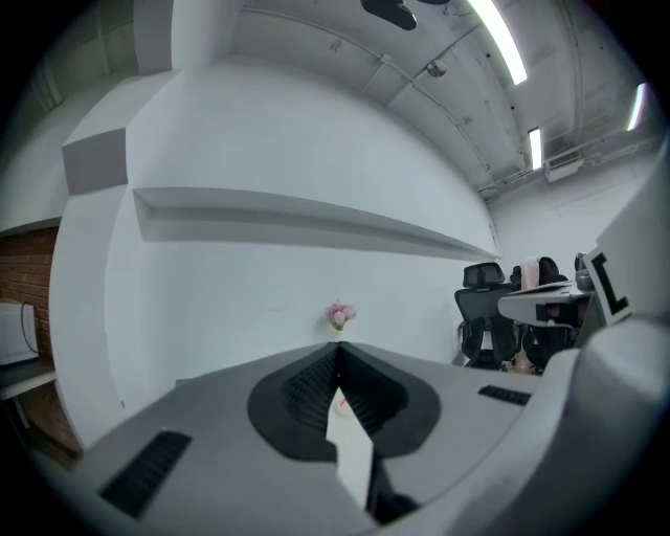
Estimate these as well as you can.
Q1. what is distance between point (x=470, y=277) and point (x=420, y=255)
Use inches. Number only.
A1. 17.6

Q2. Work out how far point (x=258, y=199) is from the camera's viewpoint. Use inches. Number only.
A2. 21.1

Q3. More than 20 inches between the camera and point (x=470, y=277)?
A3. Yes

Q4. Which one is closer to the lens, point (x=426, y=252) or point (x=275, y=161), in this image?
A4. point (x=275, y=161)

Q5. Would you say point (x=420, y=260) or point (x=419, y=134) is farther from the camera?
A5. point (x=419, y=134)

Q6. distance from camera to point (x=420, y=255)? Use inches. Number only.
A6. 44.0

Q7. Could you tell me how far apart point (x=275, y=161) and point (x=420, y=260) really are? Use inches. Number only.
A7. 43.6

